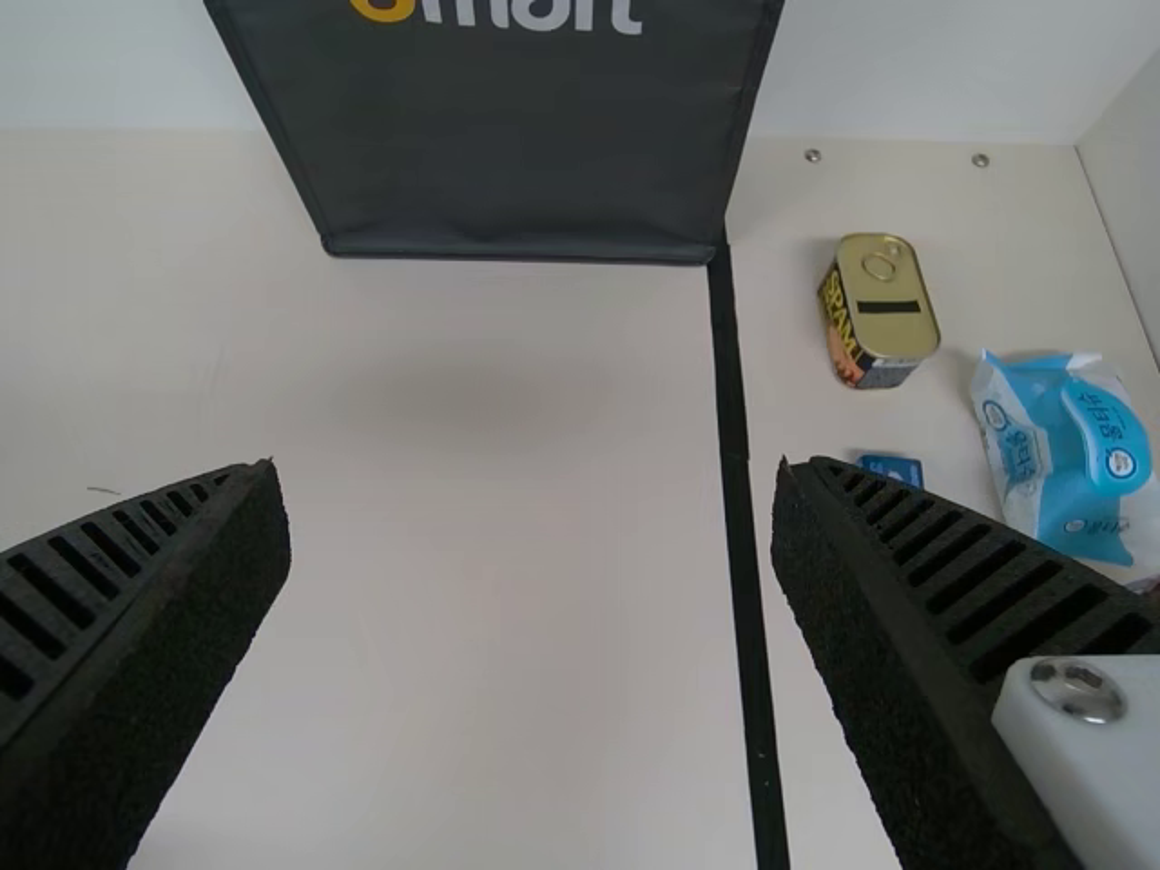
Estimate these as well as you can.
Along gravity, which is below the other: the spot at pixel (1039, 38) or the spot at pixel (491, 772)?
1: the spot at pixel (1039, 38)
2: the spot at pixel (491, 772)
2
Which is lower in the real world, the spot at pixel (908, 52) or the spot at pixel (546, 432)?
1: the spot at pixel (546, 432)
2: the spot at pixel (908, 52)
1
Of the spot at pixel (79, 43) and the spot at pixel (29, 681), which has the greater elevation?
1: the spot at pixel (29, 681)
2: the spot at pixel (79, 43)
1
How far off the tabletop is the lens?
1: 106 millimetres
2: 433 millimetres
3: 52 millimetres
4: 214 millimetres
2
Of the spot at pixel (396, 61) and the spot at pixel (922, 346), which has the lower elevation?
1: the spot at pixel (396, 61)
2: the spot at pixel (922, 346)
2
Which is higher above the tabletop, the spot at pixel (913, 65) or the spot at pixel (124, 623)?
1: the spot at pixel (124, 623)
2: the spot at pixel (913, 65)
1
